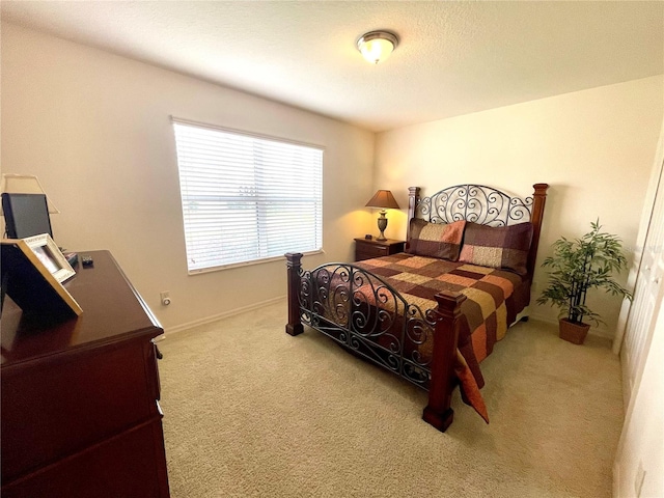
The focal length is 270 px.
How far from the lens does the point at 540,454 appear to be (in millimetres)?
1413

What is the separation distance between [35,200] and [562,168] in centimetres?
420

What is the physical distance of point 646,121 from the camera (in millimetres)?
2287

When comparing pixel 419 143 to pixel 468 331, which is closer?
pixel 468 331

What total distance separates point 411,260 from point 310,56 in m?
2.18

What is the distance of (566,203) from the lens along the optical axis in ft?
8.95

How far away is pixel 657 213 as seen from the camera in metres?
2.00

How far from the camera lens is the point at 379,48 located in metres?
1.76

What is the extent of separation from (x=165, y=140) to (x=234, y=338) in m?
1.88

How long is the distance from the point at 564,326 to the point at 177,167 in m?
3.87

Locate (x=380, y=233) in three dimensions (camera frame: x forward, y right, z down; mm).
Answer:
(4121, 744, -232)

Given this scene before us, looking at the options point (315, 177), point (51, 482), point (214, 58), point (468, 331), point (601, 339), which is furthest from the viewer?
point (315, 177)

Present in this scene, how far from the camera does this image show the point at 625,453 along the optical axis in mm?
1211

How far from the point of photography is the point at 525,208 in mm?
2969

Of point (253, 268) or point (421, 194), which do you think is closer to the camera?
point (253, 268)

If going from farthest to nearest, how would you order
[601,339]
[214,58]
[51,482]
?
1. [601,339]
2. [214,58]
3. [51,482]

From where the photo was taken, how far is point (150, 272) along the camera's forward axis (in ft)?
7.92

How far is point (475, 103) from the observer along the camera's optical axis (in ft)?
9.48

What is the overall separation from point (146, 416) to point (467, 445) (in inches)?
61.6

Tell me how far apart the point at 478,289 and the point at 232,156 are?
2.62 metres

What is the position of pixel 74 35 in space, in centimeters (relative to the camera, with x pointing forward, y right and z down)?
(181, -175, -145)

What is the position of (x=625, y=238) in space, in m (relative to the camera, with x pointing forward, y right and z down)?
(2.46, 2.69, -0.10)

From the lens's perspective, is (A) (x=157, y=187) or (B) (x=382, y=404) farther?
(A) (x=157, y=187)
